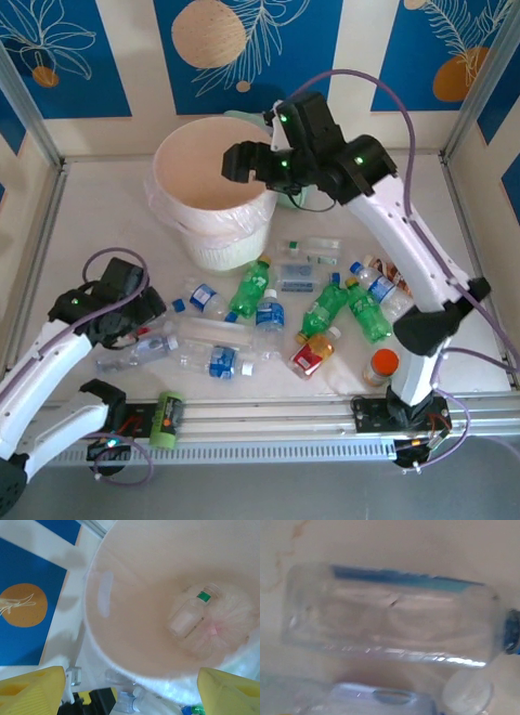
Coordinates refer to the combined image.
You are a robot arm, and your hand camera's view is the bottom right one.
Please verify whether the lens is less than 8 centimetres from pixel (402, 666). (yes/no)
no
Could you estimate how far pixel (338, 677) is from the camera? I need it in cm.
19.7
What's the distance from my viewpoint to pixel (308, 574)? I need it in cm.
14.7
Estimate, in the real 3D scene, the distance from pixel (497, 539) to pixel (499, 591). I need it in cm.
3.9
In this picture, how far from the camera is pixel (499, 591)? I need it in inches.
8.0
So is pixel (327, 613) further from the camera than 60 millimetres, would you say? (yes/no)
yes
